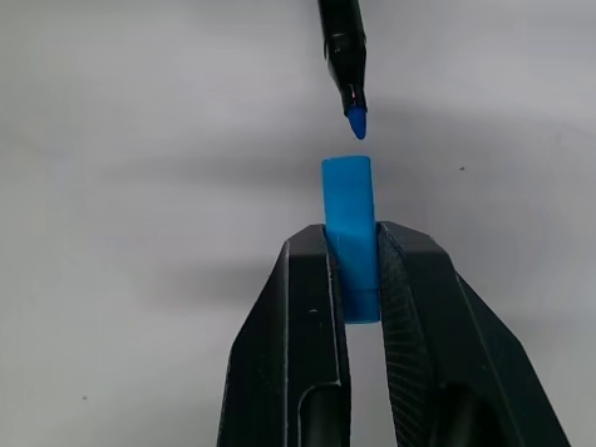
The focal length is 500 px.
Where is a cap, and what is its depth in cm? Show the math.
Position in the image: (348, 216)
Endpoints: (345, 156), (358, 322)
Apparent size = √((358 − 345)² + (322 − 156)²) = 167 px
True size ≈ 3.3 cm
Depth = focal length × true size / apparent size = 500 × 3.3 / 167 = 9.9 cm
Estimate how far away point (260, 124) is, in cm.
19.0
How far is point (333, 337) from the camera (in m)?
0.065
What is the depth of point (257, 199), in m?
0.182
